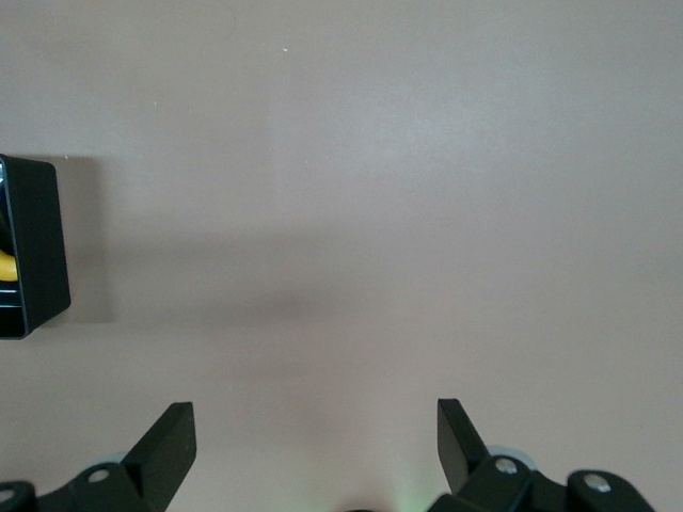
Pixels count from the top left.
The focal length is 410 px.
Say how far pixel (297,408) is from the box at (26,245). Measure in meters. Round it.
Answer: approx 0.45 meters
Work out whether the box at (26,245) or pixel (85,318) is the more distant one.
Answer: I think pixel (85,318).
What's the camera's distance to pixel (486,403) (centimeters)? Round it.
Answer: The camera is 66 centimeters from pixel (486,403).
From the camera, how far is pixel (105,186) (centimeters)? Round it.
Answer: Maybe 61 centimeters.
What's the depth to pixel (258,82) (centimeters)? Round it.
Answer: The camera is 58 centimeters from pixel (258,82).
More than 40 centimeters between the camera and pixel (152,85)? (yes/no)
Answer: Yes.
